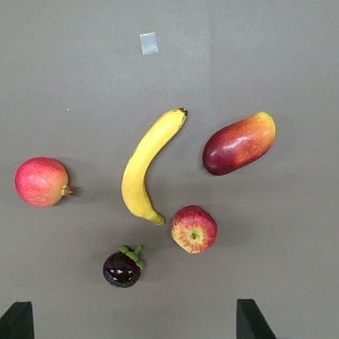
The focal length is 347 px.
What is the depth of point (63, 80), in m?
0.539
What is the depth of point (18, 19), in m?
0.523
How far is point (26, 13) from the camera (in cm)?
52.1
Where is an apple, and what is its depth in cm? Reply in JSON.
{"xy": [194, 228], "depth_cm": 51.7}
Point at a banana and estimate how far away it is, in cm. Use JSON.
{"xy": [139, 166], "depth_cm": 52.4}
